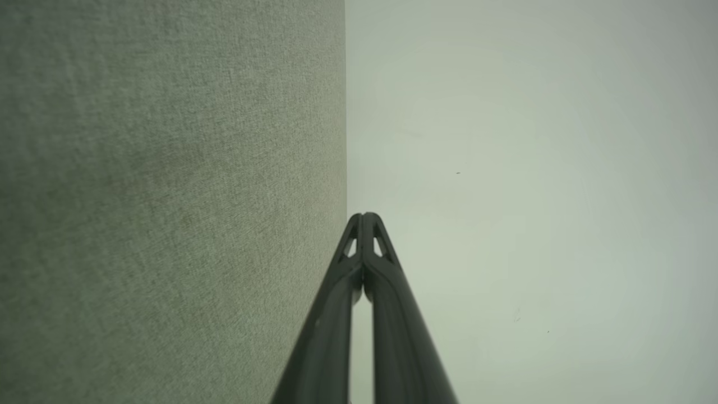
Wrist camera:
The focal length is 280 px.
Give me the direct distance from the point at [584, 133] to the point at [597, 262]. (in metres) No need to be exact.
0.23 metres
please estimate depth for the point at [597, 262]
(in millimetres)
456 millimetres
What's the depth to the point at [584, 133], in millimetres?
420 millimetres
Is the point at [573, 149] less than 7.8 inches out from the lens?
No
